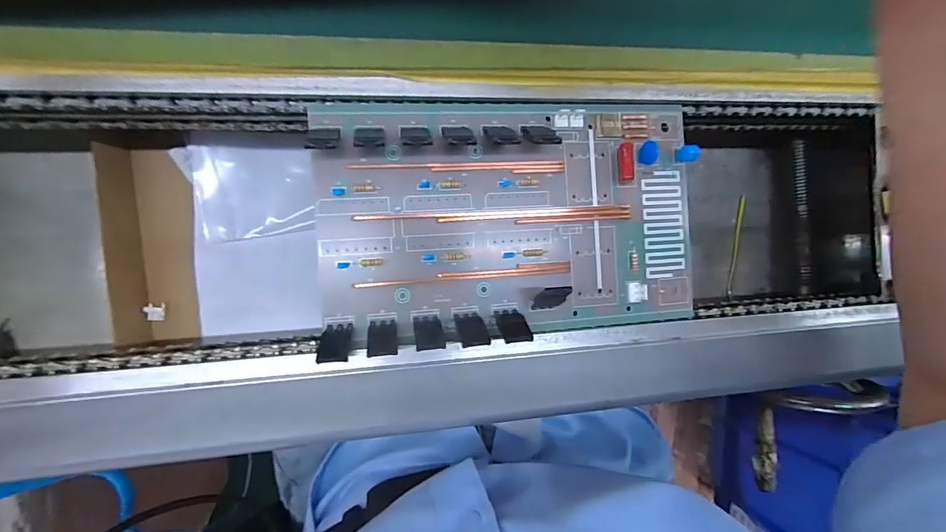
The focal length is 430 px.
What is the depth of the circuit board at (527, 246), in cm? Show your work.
Edge pixels: (315, 229), (689, 229)
Physical size ≈ 21.0 cm
Size in pixels = 689 − 315 = 374 px
Depth = focal length × physical size / size in pixels = 430 × 21.0 / 374 = 24.1 cm
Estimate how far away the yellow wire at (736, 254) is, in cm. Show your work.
Edge pixels: (743, 194), (728, 299)
Physical size ≈ 9.6 cm
Size in pixels = √((743 − 728)² + (299 − 194)²) = 106 px
Depth = focal length × physical size / size in pixels = 430 × 9.6 / 106 = 38.9 cm
